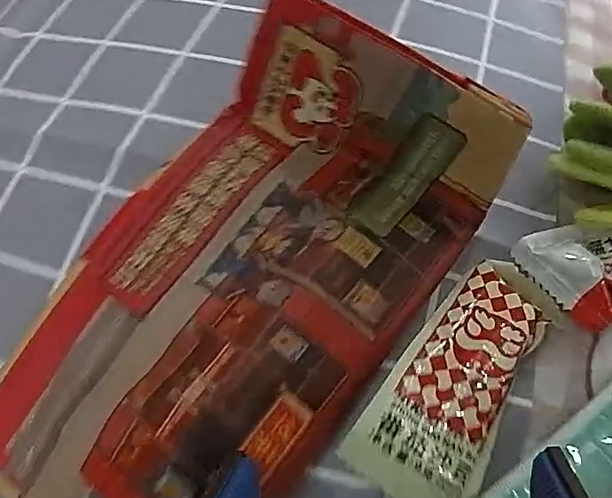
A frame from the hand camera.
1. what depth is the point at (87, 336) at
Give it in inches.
~5.5 inches
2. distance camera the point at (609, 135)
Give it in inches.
~6.6 inches
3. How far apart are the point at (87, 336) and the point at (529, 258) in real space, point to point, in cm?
~12.8 centimeters
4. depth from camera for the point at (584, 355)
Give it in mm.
~152 millimeters
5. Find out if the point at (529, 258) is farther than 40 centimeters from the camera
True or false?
False
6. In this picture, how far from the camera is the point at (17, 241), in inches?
~6.7 inches
